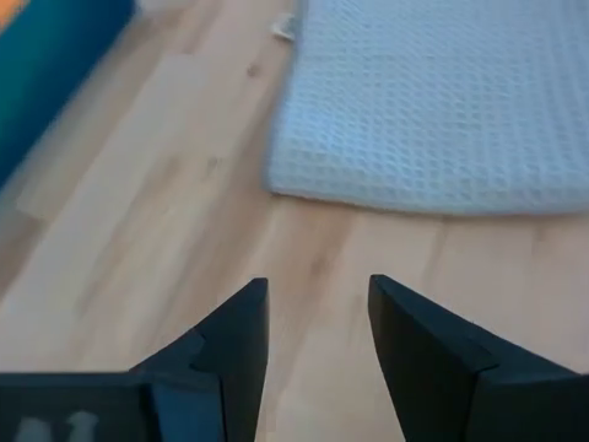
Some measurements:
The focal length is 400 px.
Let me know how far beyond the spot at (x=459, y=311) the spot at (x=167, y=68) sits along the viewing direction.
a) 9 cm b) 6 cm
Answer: a
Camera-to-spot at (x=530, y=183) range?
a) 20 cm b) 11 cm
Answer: a
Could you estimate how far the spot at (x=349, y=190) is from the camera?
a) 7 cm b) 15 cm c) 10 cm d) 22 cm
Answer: d
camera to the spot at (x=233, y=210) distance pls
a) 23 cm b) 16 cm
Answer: a
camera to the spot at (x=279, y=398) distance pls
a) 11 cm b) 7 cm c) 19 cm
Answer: c
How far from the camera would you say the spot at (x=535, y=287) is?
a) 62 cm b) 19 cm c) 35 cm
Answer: b
